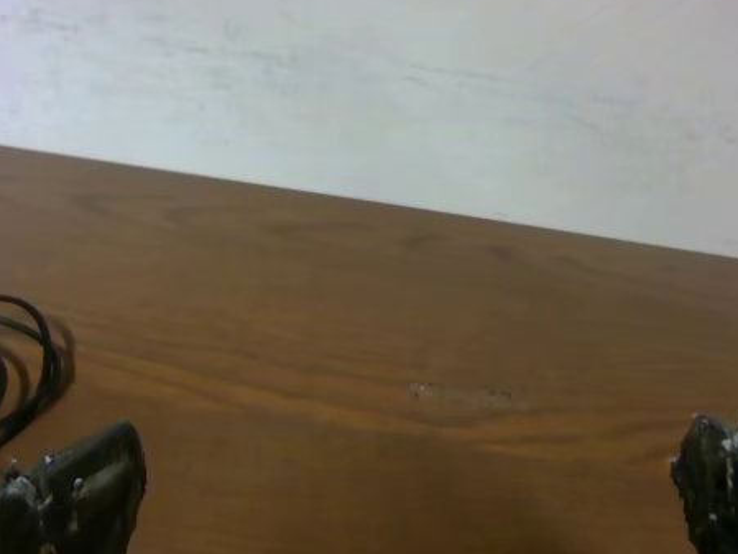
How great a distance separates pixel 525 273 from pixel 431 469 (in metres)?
0.267

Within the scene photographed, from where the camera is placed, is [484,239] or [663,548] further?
[484,239]

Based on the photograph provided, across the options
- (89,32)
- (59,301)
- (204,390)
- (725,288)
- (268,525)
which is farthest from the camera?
(89,32)

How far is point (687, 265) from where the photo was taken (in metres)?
0.569

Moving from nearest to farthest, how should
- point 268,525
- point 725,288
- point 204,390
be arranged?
point 268,525 → point 204,390 → point 725,288

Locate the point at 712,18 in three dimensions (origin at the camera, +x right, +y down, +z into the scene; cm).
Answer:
(33.1, -24.9, 49.2)

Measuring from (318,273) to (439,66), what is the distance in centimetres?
25.3

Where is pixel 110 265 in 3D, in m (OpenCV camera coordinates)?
(-0.213, -0.009, 0.455)

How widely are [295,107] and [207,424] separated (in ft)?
1.250

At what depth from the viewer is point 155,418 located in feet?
1.049

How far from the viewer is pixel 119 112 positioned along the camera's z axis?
61.2 centimetres

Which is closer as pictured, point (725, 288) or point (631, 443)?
point (631, 443)

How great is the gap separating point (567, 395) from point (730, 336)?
204mm

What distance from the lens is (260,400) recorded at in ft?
1.111

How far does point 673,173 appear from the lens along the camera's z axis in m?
0.569

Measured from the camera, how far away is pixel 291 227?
0.547 metres

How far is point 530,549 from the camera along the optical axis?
265 mm

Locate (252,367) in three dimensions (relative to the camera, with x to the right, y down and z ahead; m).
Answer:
(-0.078, 0.061, 0.365)

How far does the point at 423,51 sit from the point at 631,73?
21.3 cm

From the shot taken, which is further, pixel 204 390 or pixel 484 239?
pixel 484 239

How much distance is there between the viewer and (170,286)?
0.437 metres

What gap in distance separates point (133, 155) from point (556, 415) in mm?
543

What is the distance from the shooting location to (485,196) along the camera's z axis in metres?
0.610
